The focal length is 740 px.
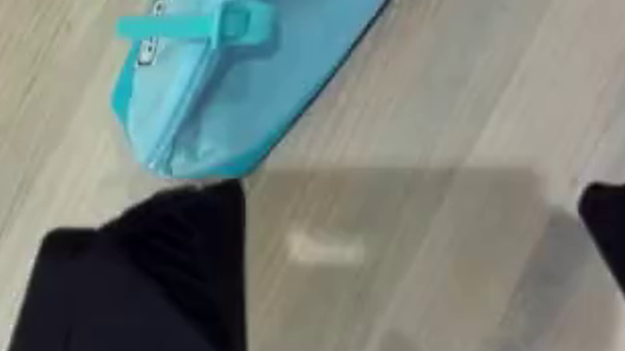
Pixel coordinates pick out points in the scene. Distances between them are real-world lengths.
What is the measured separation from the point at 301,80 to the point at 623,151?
15.4 cm

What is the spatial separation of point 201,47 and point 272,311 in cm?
14.2

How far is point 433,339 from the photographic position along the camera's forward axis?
35.3 centimetres

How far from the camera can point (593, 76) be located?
358 mm

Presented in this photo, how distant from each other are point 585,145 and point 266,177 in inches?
5.89

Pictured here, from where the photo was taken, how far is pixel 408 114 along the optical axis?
1.183 feet

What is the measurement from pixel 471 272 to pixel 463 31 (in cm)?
11.5

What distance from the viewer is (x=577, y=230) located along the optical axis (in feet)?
1.160

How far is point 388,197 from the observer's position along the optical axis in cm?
35.8

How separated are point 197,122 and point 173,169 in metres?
0.032

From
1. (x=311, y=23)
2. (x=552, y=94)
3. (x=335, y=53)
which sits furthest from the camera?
(x=552, y=94)

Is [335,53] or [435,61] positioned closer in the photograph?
[335,53]

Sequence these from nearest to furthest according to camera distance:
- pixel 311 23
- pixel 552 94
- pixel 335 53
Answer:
1. pixel 311 23
2. pixel 335 53
3. pixel 552 94

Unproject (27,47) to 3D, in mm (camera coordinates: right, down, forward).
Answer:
(-148, -66, 371)

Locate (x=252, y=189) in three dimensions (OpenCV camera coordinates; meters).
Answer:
(-0.030, 0.007, 0.361)

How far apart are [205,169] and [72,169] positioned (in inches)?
3.13

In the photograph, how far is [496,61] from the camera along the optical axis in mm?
361

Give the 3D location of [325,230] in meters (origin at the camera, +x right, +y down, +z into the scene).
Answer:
(0.006, 0.026, 0.358)

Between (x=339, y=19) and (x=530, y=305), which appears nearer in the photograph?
(x=339, y=19)

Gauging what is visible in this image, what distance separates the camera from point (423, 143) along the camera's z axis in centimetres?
35.9

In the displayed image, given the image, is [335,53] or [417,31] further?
[417,31]

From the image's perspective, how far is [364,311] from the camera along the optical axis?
1.164 ft

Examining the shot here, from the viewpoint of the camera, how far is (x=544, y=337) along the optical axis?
0.351 metres
